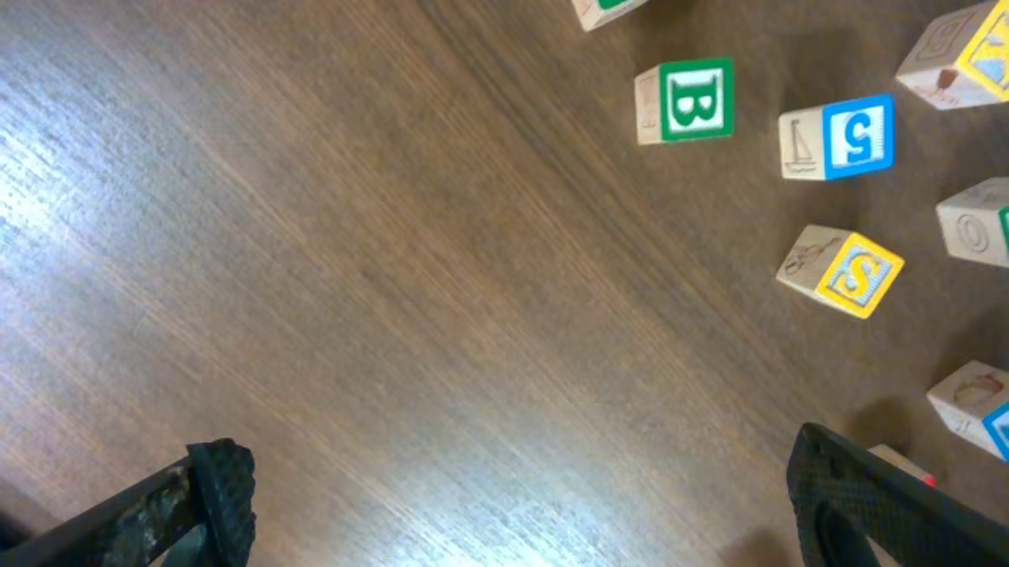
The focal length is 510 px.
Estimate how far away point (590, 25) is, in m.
0.216
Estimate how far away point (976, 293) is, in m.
0.262
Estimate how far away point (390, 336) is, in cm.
24.8
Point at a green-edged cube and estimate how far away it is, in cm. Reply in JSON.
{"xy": [685, 92], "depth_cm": 20.1}
